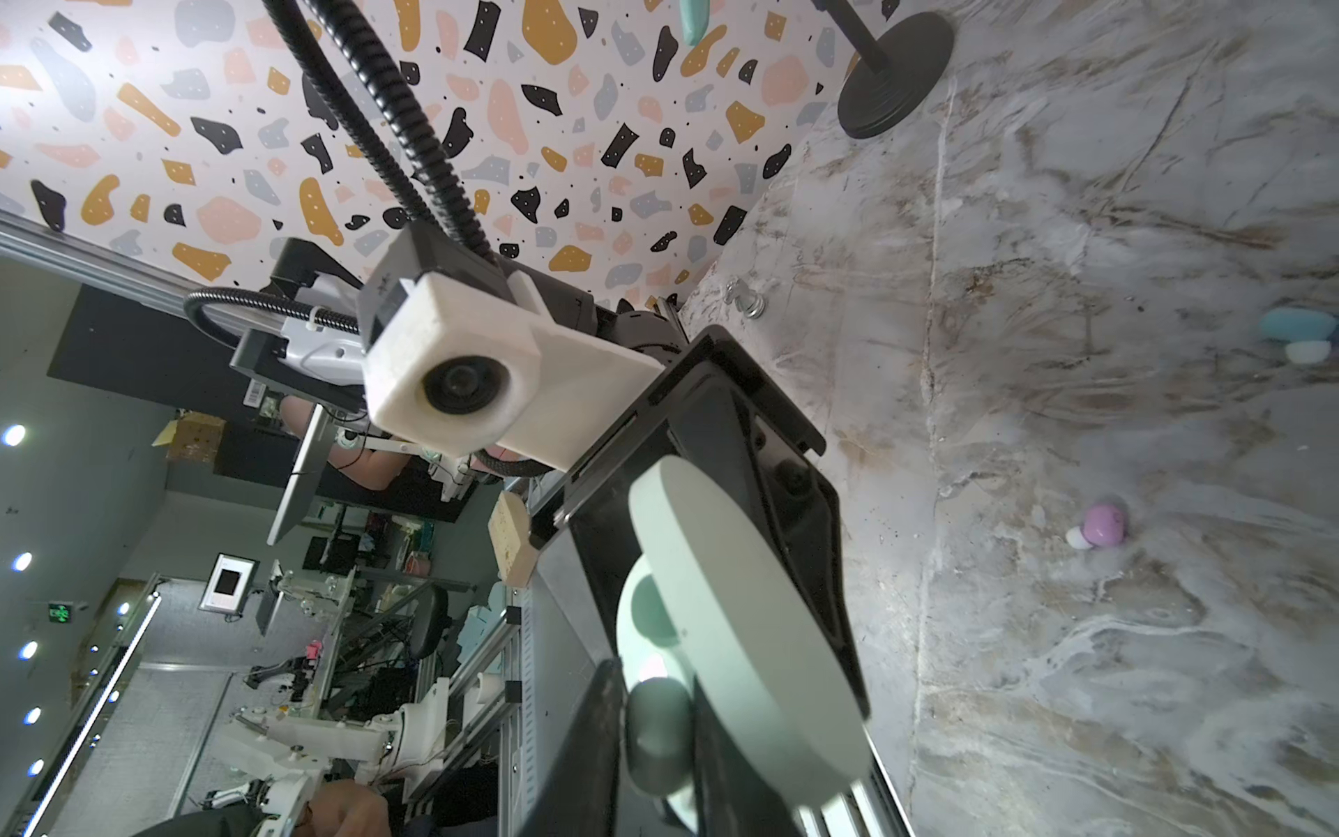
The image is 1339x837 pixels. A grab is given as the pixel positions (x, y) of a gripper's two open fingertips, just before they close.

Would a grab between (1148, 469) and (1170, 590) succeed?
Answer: No

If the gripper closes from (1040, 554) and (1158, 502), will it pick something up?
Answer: Yes

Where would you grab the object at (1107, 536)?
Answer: [[1082, 494], [1108, 569]]

